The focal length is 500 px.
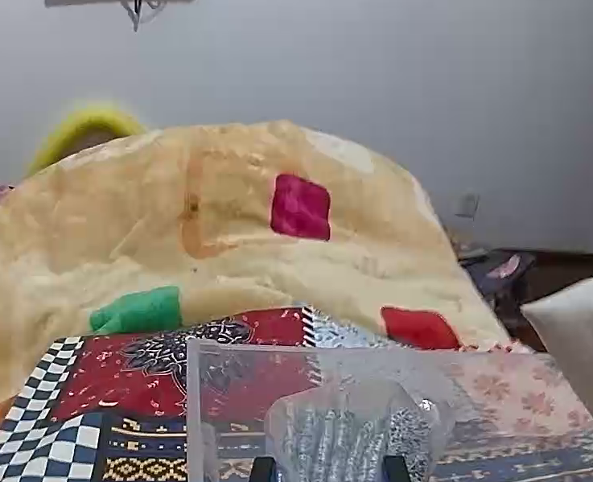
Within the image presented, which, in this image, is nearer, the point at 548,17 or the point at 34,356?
the point at 34,356

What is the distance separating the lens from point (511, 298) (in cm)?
148.7

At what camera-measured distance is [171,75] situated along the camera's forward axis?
4.336 feet

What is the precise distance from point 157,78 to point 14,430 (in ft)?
3.959

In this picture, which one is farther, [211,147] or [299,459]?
[211,147]

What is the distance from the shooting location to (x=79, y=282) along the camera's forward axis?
1.760 ft

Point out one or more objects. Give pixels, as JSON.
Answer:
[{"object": "clear box", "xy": [492, 473]}]

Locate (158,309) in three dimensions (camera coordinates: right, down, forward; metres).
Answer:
(-0.134, 0.062, 0.464)

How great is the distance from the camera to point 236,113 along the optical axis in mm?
1425

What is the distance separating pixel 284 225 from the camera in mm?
644

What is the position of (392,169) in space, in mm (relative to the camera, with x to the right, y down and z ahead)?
(155, -121, 803)

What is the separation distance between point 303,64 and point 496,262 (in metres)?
0.821

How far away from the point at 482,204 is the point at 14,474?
1.806 m

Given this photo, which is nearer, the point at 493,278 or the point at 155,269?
the point at 155,269

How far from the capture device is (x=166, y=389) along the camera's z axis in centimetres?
32.5

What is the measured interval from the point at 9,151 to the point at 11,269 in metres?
0.945

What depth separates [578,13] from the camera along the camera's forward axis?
148.7cm

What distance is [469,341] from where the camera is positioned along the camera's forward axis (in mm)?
531
